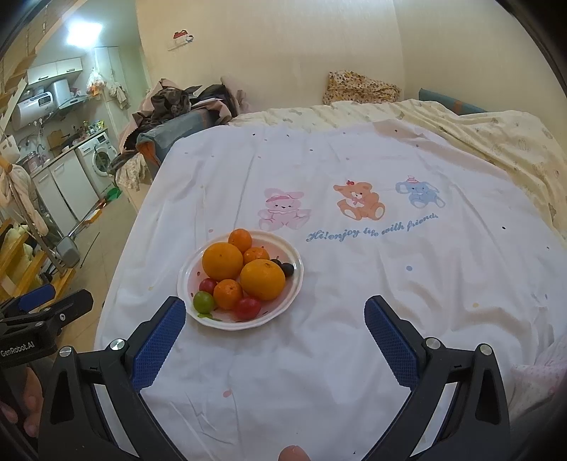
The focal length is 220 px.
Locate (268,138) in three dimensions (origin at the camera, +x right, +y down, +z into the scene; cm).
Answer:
(-2.2, -34.4, 72.3)

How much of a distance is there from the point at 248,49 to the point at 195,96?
1.776 ft

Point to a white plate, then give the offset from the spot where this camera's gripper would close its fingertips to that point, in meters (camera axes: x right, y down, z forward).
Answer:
[296, 279], offset (0.029, 0.027, 0.180)

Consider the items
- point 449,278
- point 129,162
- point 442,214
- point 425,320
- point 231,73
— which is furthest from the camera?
point 231,73

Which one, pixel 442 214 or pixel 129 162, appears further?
pixel 129 162

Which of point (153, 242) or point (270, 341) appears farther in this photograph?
point (153, 242)

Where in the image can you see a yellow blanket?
(503, 142)

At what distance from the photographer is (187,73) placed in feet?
4.069

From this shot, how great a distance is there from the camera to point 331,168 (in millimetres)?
556

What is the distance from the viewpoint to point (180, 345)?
0.827ft

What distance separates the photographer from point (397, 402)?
15.1 centimetres

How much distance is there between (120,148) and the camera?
0.847m

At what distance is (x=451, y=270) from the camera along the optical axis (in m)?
0.257

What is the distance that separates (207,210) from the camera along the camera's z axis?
486mm

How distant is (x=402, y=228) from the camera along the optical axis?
0.354 metres

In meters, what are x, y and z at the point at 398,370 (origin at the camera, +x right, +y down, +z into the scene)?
(0.050, 0.054, 0.065)

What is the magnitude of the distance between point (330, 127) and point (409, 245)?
73.8cm

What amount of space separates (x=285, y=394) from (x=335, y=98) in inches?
68.80

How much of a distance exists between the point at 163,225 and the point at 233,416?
38.8cm

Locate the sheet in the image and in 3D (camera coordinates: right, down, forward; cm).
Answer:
(354, 170), at (21.0, -17.4, 53.3)
